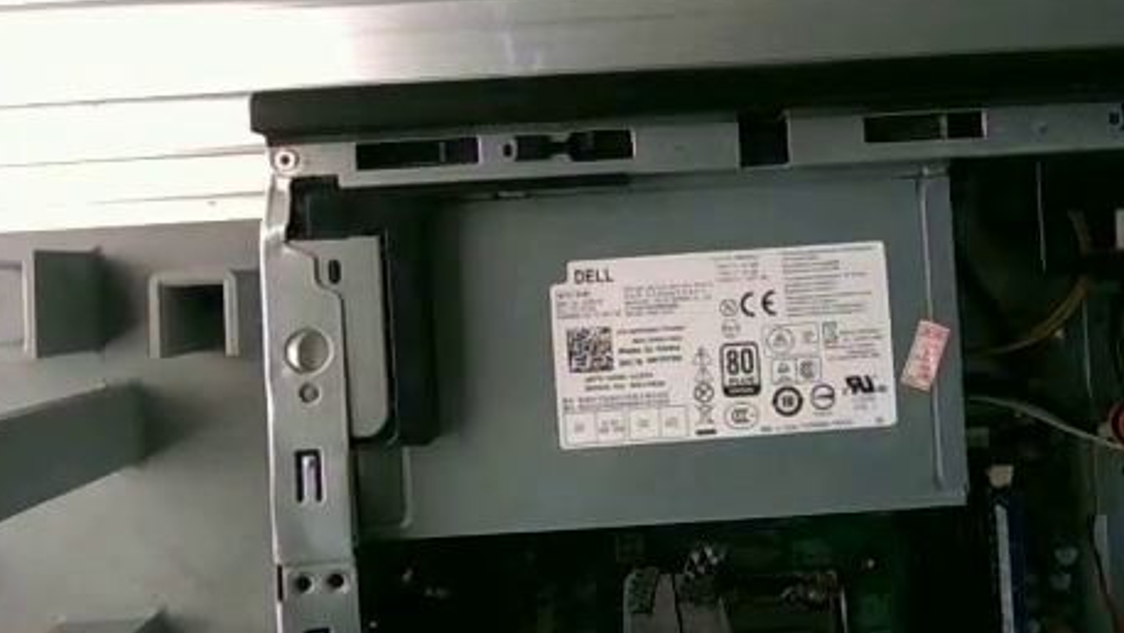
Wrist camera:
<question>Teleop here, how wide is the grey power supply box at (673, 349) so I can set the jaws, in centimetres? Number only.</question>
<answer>7.8</answer>
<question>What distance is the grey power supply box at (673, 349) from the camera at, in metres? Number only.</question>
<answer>0.222</answer>
